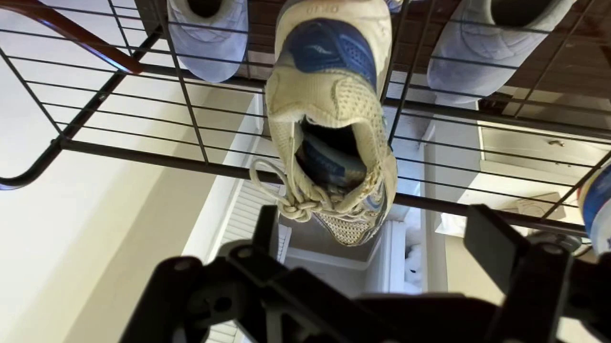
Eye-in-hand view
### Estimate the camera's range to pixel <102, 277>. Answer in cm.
The camera is 107.5cm from pixel <102, 277>.

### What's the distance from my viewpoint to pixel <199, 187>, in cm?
Close to 125.1cm.

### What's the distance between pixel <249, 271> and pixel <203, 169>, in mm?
Straight line: 339mm.

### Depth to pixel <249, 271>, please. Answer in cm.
Looks like 10.5cm.

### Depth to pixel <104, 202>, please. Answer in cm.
I'd estimate 102.5cm.

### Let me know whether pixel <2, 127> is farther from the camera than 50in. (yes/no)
No.

